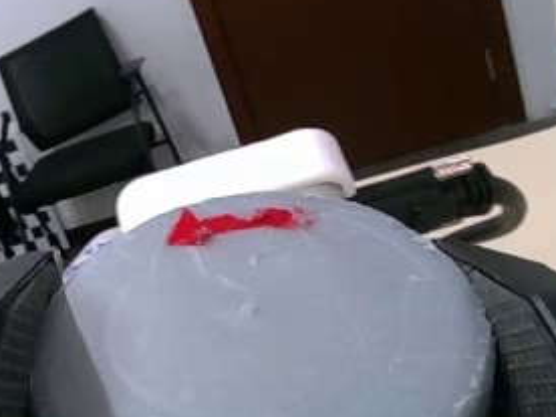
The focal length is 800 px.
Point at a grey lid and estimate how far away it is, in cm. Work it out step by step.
Position in the image: (260, 399)
Opposite edges: (35, 385), (490, 385)
Apparent span = 490 − 35 = 455 px
Physical span ≈ 4.4 cm
Distance = focal length × physical span / apparent span = 800 × 4.4 / 455 = 7.7 cm
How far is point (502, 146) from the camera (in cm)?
66.0
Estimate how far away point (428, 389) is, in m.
0.07
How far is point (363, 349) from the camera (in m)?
0.08
